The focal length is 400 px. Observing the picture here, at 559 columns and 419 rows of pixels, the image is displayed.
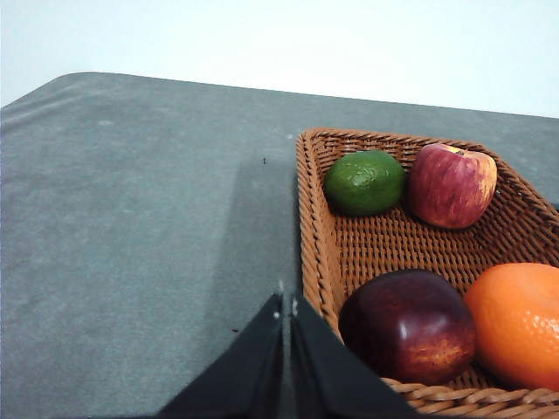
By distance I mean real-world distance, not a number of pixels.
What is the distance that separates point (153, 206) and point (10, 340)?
0.16 meters

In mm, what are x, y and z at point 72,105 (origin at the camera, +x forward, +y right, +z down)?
(557, -304, -145)

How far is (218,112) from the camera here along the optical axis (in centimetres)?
59.4

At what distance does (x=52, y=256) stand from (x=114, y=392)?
13.4 centimetres

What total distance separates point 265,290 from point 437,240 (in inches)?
6.29

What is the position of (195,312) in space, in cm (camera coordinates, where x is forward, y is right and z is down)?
(26.7, -6.4, 7.0)

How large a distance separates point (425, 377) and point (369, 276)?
11.5 cm

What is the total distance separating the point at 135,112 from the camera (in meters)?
0.56

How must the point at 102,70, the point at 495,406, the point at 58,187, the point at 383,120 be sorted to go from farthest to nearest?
the point at 102,70
the point at 383,120
the point at 58,187
the point at 495,406

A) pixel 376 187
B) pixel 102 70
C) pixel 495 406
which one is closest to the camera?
pixel 495 406

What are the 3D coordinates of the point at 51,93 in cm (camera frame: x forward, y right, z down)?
(58.7, -35.3, -17.0)

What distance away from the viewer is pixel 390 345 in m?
0.19

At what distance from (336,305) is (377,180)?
14.0 centimetres

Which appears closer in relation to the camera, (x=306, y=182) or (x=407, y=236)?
(x=306, y=182)

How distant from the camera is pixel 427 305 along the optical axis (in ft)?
0.65

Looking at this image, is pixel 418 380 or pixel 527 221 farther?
pixel 527 221

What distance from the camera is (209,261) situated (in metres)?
0.31

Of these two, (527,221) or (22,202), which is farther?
(22,202)

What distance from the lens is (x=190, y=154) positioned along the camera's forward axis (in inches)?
18.39

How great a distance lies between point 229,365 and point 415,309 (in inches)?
5.26

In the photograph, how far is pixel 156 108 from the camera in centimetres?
57.9

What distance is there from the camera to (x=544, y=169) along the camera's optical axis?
1.740 ft

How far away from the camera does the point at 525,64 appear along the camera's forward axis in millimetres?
690
